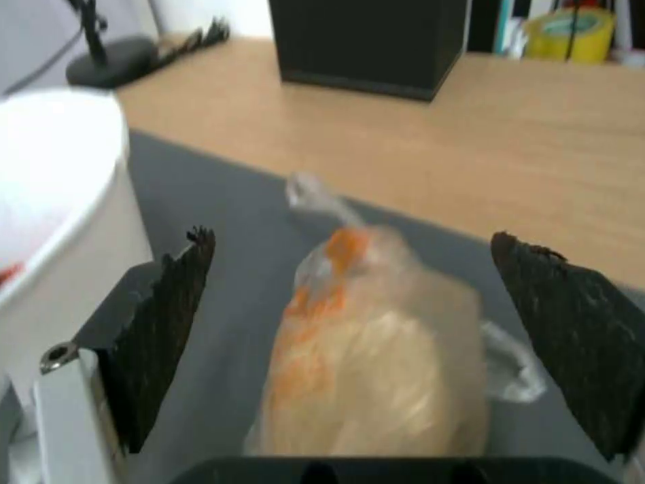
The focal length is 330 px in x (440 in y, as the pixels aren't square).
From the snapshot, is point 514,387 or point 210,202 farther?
point 210,202

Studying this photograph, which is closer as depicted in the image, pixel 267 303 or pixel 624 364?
pixel 624 364

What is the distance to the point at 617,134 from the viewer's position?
0.803 feet

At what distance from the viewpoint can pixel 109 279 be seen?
6.39 inches

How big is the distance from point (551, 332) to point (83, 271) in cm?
17.9

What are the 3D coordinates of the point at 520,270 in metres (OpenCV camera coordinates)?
(0.064, 0.007, 0.106)

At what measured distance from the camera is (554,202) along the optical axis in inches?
8.37

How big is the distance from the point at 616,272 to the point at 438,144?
136mm

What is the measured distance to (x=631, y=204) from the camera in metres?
0.20

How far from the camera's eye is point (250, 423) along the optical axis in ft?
0.52

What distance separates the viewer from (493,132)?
0.886ft

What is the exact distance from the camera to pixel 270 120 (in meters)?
0.34

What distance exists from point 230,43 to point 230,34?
0.04 meters

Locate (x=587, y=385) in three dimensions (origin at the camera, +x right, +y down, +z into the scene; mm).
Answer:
(65, 27, 80)

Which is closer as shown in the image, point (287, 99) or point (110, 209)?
point (110, 209)

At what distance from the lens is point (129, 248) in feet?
0.58

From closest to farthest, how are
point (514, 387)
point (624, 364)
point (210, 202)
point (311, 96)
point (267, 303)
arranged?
point (624, 364) → point (514, 387) → point (267, 303) → point (210, 202) → point (311, 96)

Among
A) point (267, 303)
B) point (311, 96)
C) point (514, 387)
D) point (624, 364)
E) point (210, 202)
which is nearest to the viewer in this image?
point (624, 364)

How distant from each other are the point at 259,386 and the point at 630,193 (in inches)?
9.62

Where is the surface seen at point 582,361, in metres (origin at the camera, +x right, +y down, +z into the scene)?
(0.065, 0.023, 0.081)

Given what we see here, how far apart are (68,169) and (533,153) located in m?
0.34

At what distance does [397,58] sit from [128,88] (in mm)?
397

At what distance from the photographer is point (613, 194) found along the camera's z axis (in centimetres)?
20.9
